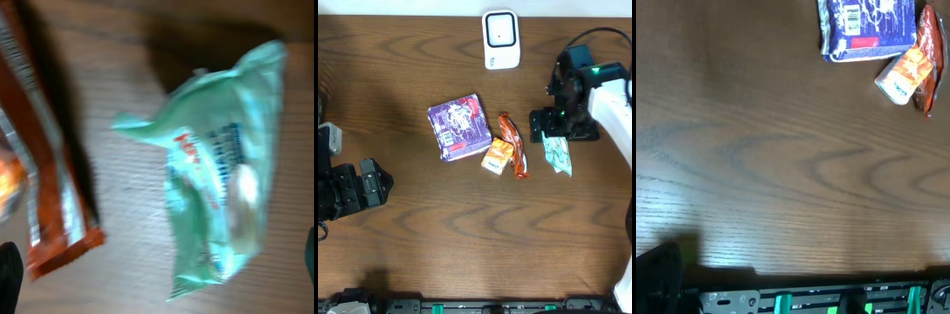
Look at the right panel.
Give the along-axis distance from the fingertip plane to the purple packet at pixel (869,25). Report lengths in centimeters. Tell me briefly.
31.3 cm ahead.

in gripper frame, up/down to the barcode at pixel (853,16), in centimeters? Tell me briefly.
Looks like 7.6 cm up.

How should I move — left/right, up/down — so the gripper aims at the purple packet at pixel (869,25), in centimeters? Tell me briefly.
About 6.6 cm to the right and 6.5 cm up.

